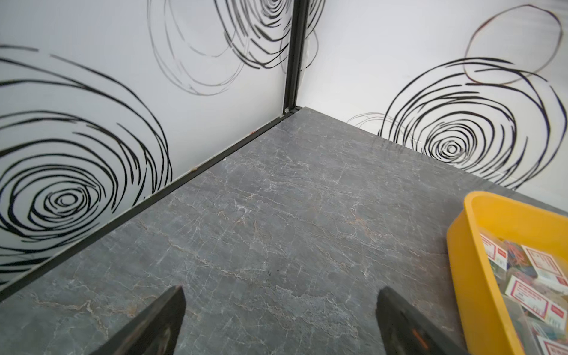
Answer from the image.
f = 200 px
Question: How far does the surface at (180, 34) lie from the point of view of this shot?
A: 1127 millimeters B: 158 millimeters C: 586 millimeters D: 305 millimeters
Answer: D: 305 millimeters

Question: How far does the surface at (438, 62) lie from the point of view of this shot?
A: 1285 millimeters B: 435 millimeters C: 747 millimeters
Answer: B: 435 millimeters

Question: How far does the surface at (361, 61) lie from the point of view of this shot?
A: 511 millimeters B: 293 millimeters
Answer: A: 511 millimeters

Question: How far does the surface at (464, 295) lie from the point of view of this shot?
A: 226 millimeters B: 142 millimeters
Answer: A: 226 millimeters

